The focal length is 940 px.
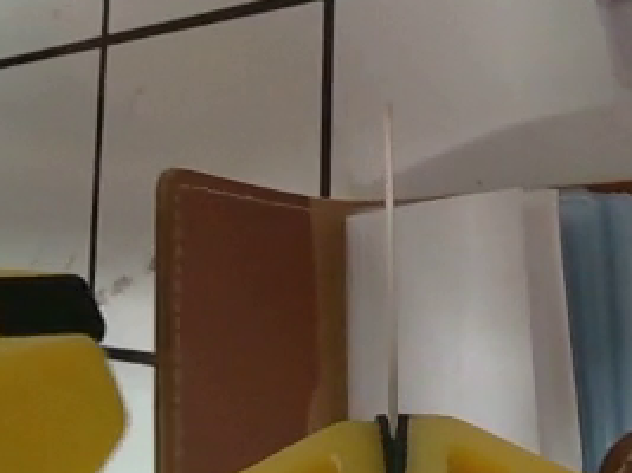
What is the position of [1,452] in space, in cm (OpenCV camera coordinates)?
(-3.8, 2.6, 11.9)

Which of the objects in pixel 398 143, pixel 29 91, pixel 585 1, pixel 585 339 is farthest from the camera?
pixel 29 91

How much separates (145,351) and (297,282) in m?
0.110

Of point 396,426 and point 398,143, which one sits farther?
point 398,143

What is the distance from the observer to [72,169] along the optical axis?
12.50 inches

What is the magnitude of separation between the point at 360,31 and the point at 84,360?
0.425 feet

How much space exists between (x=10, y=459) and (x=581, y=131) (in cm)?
12.7

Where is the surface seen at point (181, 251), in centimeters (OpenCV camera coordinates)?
(-2.4, 0.2, 16.8)

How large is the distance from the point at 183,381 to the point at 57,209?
0.173 meters

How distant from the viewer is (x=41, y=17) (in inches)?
13.22

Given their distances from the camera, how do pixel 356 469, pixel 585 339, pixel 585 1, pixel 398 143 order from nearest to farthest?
pixel 356 469, pixel 585 339, pixel 585 1, pixel 398 143

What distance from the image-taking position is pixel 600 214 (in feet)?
0.555

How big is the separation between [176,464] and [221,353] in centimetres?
2.0

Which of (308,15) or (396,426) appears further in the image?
(308,15)

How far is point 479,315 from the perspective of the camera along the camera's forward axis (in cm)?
17.2

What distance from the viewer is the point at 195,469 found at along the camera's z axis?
167 mm

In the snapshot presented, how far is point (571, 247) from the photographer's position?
16.9cm

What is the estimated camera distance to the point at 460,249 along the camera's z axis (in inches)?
6.83

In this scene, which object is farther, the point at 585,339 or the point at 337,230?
the point at 337,230

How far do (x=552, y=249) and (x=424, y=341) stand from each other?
30 mm

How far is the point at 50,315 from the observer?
20.1 centimetres

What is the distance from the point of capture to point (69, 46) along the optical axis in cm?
32.2

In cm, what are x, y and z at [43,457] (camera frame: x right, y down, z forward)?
(-3.4, 2.8, 12.4)
